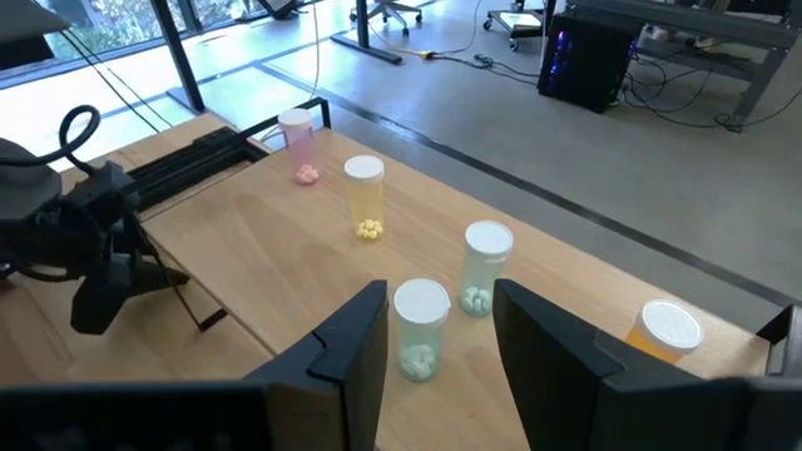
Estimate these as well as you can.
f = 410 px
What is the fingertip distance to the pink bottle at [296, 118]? 254mm
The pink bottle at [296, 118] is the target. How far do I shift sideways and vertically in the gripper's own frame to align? 100mm to the left and 23mm up
